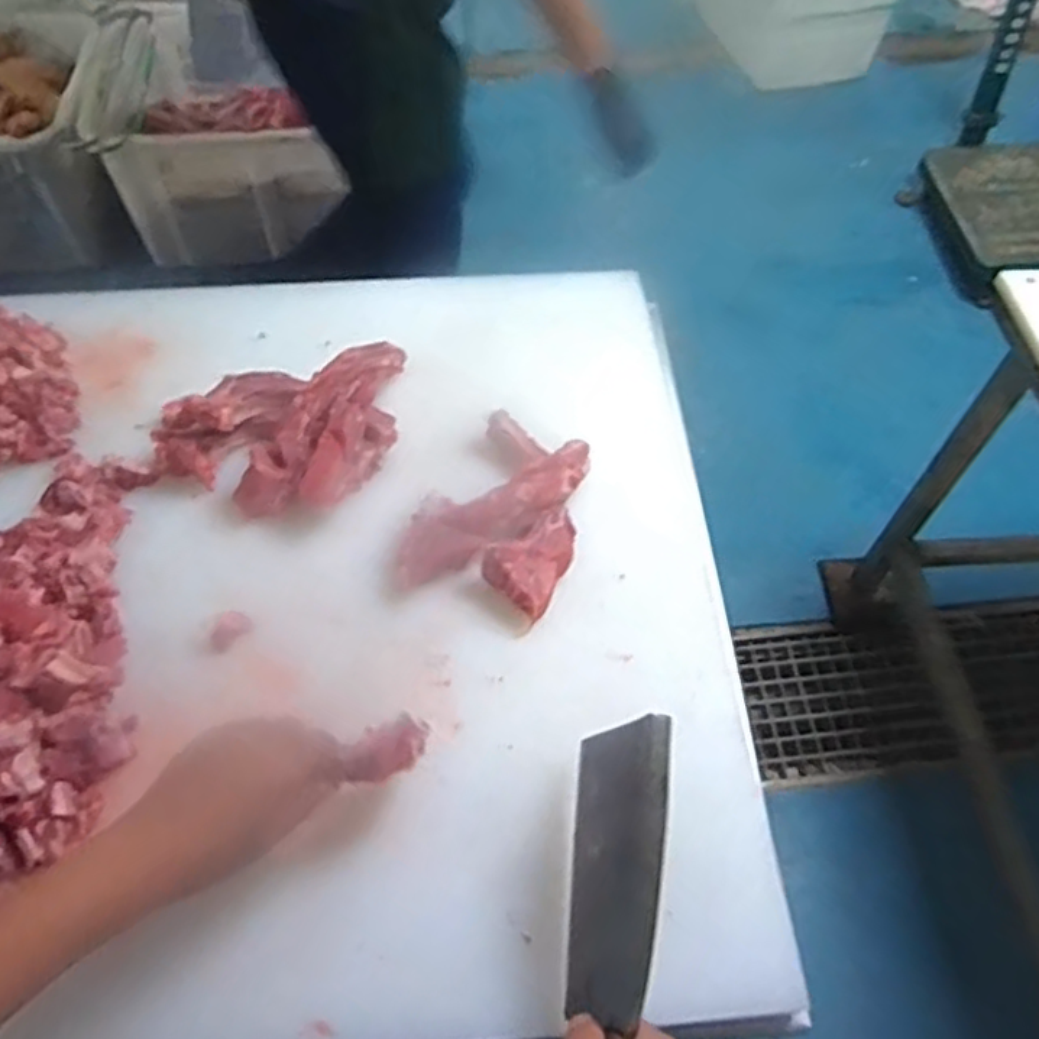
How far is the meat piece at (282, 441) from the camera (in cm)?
86.6
